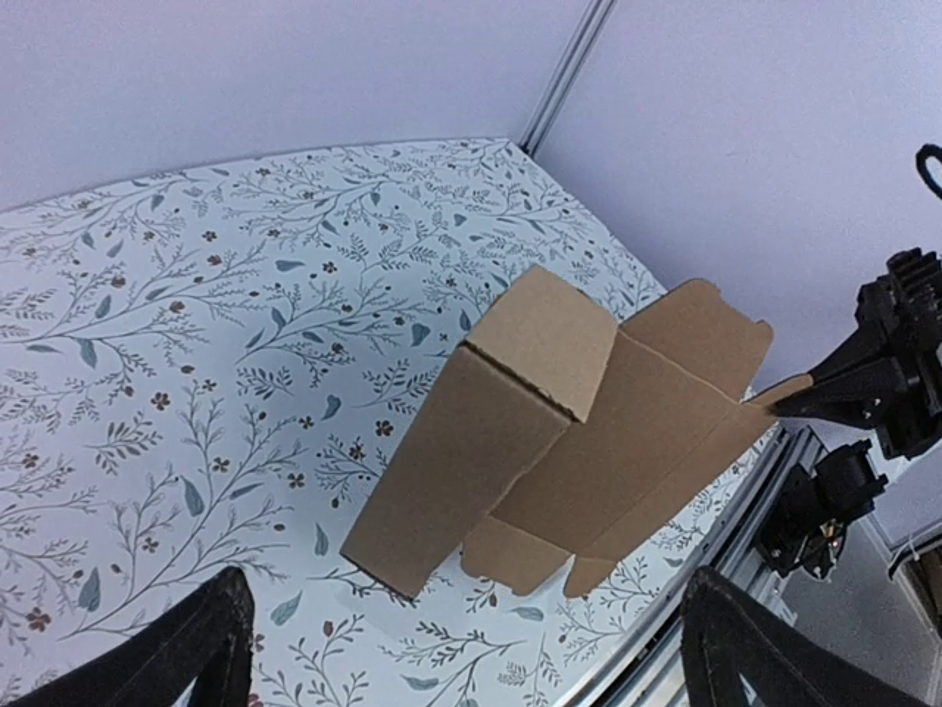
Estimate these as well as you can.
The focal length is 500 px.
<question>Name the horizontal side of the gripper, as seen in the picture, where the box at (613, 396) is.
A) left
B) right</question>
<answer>B</answer>
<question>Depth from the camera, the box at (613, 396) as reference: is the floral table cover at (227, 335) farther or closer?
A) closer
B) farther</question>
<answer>B</answer>
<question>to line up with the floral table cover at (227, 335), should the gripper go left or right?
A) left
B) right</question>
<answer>A</answer>
